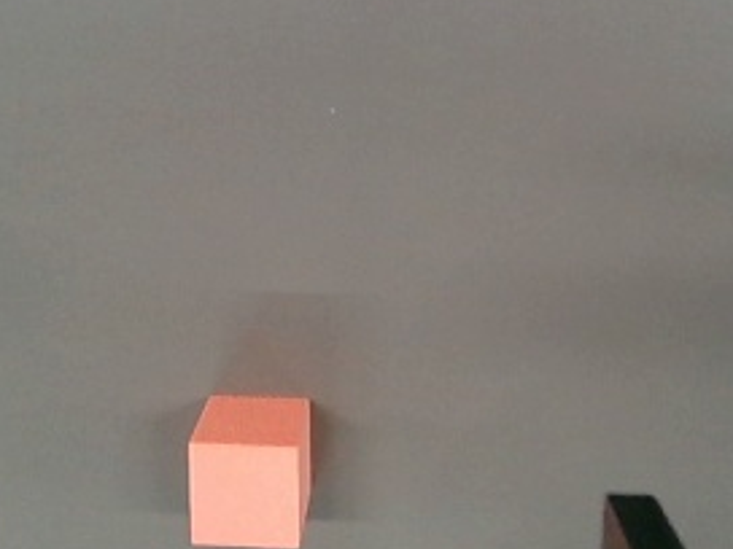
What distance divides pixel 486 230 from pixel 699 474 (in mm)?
201

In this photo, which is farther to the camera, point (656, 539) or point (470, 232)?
point (470, 232)

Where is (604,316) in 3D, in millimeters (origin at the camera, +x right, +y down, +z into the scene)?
(138, 23, 609)

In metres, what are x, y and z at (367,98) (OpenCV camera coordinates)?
(0.001, -0.098, 0.570)

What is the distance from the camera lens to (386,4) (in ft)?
1.809

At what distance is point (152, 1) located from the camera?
1.827ft

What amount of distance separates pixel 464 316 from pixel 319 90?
15.6 cm

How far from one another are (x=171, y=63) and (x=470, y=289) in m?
0.213

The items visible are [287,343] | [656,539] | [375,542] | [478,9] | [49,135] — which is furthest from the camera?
[375,542]

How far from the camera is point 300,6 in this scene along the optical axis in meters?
0.554

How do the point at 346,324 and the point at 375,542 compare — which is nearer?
the point at 346,324

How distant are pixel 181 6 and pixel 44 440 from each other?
0.282 metres

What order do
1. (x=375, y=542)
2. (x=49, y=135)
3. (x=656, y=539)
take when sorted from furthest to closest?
(x=375, y=542)
(x=49, y=135)
(x=656, y=539)

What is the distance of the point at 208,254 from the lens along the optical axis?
0.608 m

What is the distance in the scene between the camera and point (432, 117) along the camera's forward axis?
0.572 meters

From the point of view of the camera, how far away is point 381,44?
22.02 inches

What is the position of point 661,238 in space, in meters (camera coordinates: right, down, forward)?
(0.167, -0.021, 0.591)

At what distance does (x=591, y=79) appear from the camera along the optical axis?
0.561m

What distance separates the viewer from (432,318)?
2.019 ft

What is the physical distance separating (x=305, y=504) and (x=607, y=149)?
0.274m

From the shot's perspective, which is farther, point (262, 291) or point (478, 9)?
point (262, 291)

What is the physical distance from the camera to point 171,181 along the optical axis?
59.3cm

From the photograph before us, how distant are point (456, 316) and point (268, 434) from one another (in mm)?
126
